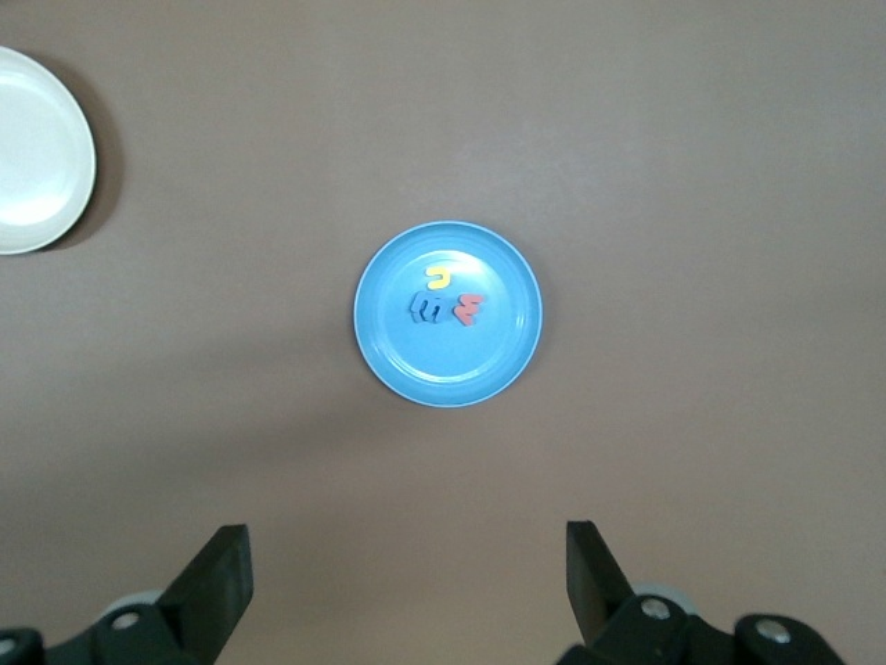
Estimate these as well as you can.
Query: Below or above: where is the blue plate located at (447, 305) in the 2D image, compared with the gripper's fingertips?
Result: above
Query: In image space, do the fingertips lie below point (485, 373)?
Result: yes
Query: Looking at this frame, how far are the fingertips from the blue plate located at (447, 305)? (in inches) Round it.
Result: approx. 17 inches
